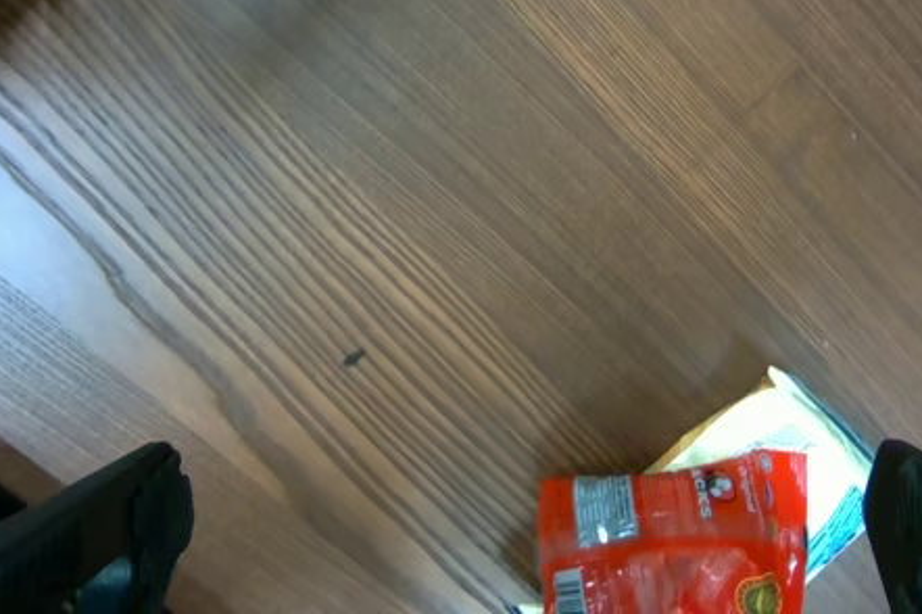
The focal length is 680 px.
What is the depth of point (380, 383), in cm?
36.1
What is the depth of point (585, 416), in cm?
38.1
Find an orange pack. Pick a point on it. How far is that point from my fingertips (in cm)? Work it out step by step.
Where the fingertips would meet: at (523, 478), depth ≈ 9.5 cm
Orange pack: at (678, 541), depth ≈ 33.8 cm
Forward = object depth - fingertip depth = 33.8 - 9.5 = 24.3 cm
Right of the fingertips ≈ 7.6 cm
Down from the fingertips ≈ 11.8 cm
Distance = √(forward² + right² + down²) = √(24.3² + 7.6² + 11.8²) = 28.1 cm
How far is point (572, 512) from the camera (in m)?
0.35
